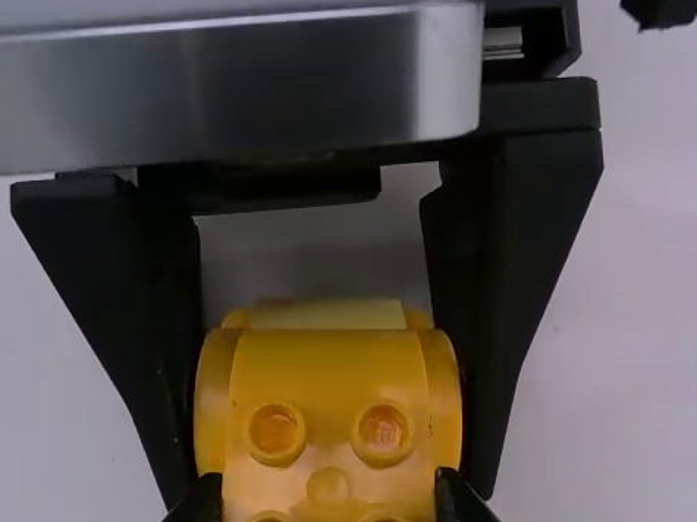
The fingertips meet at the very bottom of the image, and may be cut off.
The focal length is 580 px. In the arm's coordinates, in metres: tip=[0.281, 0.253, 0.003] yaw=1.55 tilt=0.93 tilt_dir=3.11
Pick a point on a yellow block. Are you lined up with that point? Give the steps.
Yellow block: pixel (326, 425)
Spot straight below the gripper: (327, 503)
Offset right in the picture ≈ 0.000 m
Offset up in the picture ≈ 0.010 m
Picture right, in the arm's axes = (cos(yaw), sin(yaw)) = (cos(1.55), sin(1.55)) = (0.021, 1.000)
Picture up, in the arm's axes = (-sin(yaw), cos(yaw)) = (-1.000, 0.021)
Move = offset right · picture right + offset up · picture up = 0.000 · (0.021, 1.000) + 0.010 · (-1.000, 0.021) = (-0.010, 0.000) m
New position = tip + move = (0.281, 0.253) + (-0.010, 0.000) = (0.271, 0.253) m
Distance to move = √((-0.010)² + 0.000²) = 0.010 m
Lined up (within 0.02 m)? 0.010 < 0.02, so yes
